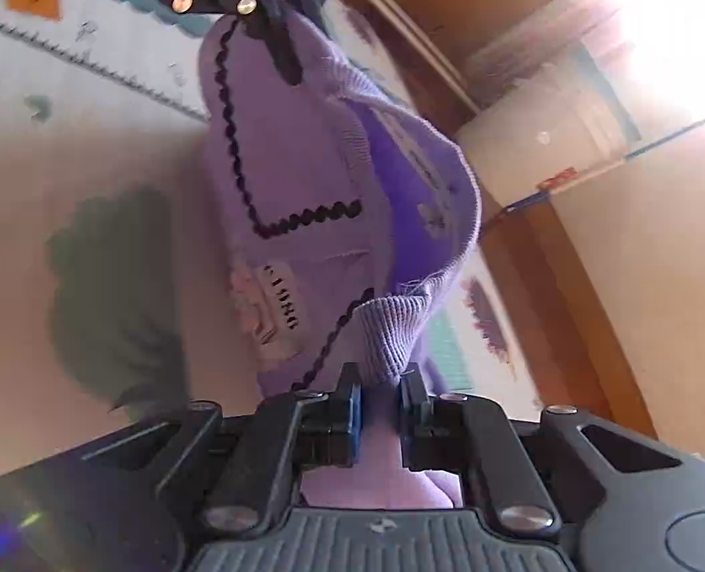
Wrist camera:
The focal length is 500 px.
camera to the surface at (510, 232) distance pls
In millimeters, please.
Approximately 1150 millimeters
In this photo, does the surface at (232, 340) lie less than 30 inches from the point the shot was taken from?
Yes
